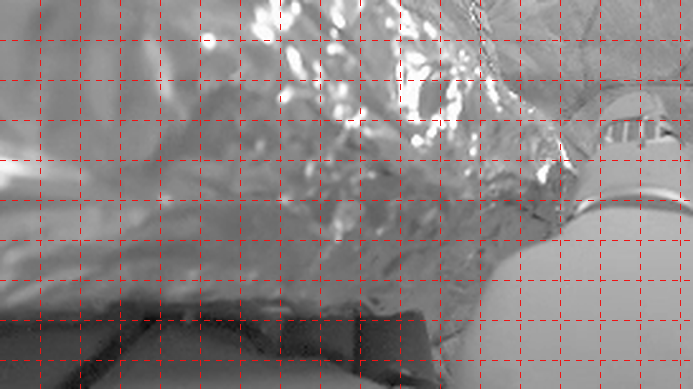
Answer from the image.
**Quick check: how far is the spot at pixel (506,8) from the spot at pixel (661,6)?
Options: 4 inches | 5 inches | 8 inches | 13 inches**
5 inches

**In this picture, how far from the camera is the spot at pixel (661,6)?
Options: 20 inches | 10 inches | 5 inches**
20 inches

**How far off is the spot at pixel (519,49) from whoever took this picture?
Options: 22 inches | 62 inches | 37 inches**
22 inches

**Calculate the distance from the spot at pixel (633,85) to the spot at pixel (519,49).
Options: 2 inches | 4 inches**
4 inches

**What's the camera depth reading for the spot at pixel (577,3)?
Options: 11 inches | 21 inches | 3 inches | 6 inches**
21 inches

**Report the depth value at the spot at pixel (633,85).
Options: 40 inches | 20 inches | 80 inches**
20 inches

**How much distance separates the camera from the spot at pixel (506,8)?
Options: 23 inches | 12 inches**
23 inches

